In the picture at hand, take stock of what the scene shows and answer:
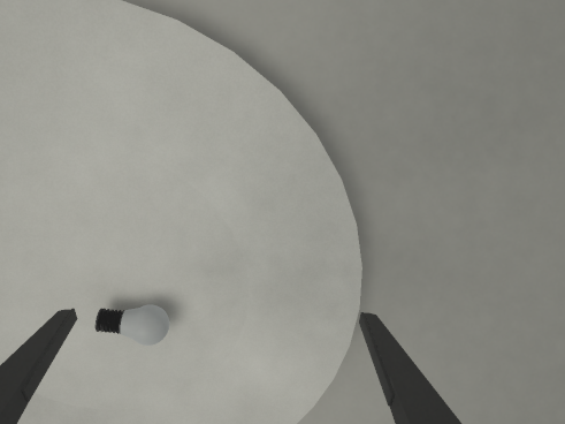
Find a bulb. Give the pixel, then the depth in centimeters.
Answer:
(135,324), 16.7 centimeters

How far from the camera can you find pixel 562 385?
9.62 inches

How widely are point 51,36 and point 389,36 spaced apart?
0.14 metres

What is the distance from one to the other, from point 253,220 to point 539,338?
0.19m

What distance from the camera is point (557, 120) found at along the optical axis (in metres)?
0.19

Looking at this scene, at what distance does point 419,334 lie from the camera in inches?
8.55

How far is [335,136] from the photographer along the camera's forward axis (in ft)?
0.57

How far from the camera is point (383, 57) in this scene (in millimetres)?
167

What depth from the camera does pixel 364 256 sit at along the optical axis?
0.20 meters

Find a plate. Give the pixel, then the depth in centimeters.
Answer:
(107, 211), 16.6 centimeters

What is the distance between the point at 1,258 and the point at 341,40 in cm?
18.8

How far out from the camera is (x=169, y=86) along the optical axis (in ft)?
0.48

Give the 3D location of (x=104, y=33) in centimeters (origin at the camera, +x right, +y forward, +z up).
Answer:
(-6.8, 13.7, 6.7)

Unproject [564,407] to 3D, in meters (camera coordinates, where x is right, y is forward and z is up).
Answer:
(0.186, 0.251, -0.130)

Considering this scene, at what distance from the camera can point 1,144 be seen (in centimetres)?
14.9
